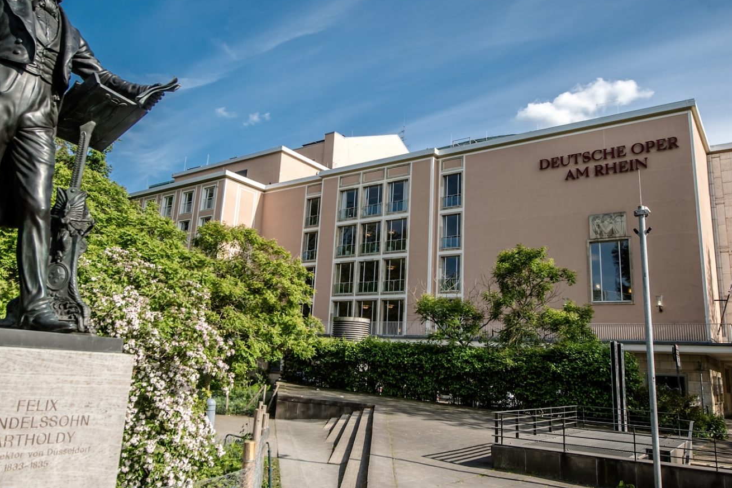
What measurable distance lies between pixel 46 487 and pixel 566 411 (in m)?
18.2

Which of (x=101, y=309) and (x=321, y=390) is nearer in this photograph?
(x=101, y=309)

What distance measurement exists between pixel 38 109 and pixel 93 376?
186 cm

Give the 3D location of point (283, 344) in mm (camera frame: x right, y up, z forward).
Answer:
(-3653, -4390, 23368)

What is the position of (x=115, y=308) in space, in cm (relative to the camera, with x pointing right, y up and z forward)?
(-329, -85, 695)

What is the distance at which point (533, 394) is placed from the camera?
2166 cm

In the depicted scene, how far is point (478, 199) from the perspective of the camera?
33.2 m

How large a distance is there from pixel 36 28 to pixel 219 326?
1595 cm

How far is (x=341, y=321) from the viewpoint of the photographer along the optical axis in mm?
31719

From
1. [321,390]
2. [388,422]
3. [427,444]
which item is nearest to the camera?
[427,444]

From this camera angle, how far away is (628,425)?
13.6 meters

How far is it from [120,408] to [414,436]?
12.5 meters

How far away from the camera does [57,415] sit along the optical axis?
287 centimetres

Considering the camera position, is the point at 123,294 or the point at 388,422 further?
the point at 388,422

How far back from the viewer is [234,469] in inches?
335

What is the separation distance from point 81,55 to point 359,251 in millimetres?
33725

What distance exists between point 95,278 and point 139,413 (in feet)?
14.0

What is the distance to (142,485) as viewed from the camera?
583cm

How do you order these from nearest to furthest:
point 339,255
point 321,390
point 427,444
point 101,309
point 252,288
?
point 101,309
point 427,444
point 252,288
point 321,390
point 339,255

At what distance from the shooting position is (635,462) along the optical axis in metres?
9.66

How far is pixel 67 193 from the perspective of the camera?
13.2 feet

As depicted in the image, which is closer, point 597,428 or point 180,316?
point 180,316

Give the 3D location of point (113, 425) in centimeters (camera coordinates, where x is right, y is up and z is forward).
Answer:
(-148, -106, 309)
